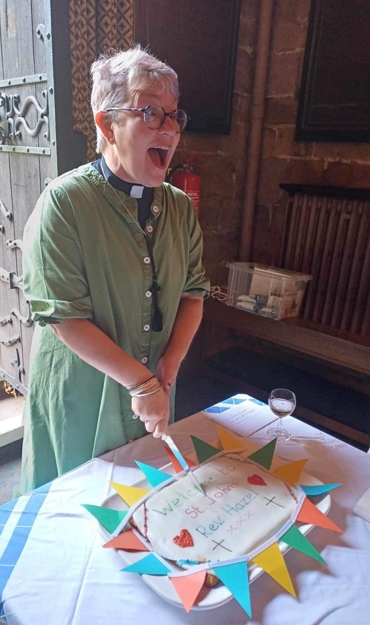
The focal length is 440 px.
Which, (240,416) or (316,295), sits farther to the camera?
(316,295)

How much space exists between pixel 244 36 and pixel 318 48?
0.46 m

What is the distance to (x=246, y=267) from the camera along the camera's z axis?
252cm

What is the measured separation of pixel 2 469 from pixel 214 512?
1638 millimetres

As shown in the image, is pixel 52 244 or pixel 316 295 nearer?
pixel 52 244

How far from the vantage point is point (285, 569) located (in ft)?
2.24

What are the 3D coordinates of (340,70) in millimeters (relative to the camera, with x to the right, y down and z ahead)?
(793, -1229, 2223)

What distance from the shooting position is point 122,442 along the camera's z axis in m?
1.07

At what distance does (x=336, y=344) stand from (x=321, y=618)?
1.64m

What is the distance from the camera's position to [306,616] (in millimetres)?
629

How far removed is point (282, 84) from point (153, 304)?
201 centimetres

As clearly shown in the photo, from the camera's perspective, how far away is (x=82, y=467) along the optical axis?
36.0 inches

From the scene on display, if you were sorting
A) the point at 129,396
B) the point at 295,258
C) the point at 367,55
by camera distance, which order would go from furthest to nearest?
the point at 295,258 → the point at 367,55 → the point at 129,396

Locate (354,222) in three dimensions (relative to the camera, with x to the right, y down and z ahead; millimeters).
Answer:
(877, -465, 2258)

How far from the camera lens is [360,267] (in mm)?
2303

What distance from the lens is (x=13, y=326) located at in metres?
2.20

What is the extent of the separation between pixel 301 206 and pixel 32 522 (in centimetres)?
215

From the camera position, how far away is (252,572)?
68 cm

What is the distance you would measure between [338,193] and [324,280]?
18.2 inches

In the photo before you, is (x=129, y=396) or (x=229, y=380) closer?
(x=129, y=396)

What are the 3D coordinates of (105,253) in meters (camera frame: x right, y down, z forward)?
(-0.18, -0.13, 0.98)

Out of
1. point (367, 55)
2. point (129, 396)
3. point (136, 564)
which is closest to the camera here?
point (136, 564)

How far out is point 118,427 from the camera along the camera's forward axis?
1064 millimetres
